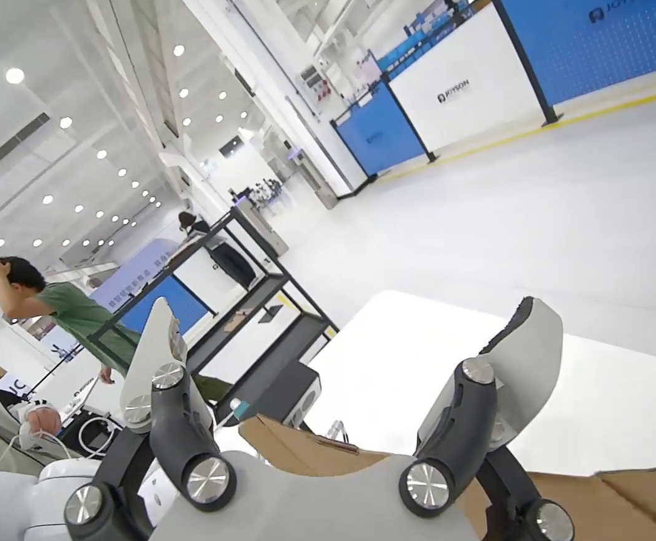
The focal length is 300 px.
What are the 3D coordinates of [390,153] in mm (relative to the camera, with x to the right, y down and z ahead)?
(788, -1543, 3971)

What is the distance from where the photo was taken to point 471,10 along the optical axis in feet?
7.551

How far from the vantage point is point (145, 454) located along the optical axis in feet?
0.262

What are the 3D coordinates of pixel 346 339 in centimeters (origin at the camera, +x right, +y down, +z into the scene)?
(3.8, 17.2, 72.7)

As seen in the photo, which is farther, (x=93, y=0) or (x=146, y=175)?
(x=146, y=175)

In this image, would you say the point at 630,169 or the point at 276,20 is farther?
the point at 276,20

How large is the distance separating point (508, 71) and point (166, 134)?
17.303 ft

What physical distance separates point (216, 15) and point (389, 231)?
3.158 metres

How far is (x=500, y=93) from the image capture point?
256.6 cm

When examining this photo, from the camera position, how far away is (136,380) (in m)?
0.091

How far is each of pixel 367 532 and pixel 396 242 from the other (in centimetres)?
255.6

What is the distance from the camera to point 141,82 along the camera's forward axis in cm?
433.1

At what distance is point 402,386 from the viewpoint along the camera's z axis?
0.504 metres

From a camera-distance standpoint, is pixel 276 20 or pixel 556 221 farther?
pixel 276 20

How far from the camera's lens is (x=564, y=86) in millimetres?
2167

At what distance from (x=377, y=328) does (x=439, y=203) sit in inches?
85.70

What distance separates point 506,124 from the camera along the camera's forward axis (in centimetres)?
280.3

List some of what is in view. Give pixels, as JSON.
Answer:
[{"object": "carton", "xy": [631, 519]}]
